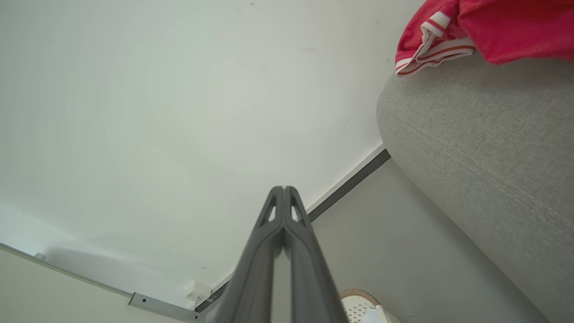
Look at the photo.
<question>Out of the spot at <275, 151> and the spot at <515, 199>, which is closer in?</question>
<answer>It looks like the spot at <515, 199> is nearer.</answer>
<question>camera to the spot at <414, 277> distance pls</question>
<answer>Its depth is about 480 mm.</answer>
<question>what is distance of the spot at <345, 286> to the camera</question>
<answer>About 599 mm.</answer>
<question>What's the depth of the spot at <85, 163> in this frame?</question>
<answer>647 mm, roughly.</answer>
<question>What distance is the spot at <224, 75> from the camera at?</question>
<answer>Close to 553 mm.</answer>
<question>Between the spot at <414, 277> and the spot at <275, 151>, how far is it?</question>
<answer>Straight line: 485 mm.</answer>
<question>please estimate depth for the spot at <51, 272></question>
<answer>Somewhere near 685 mm.</answer>
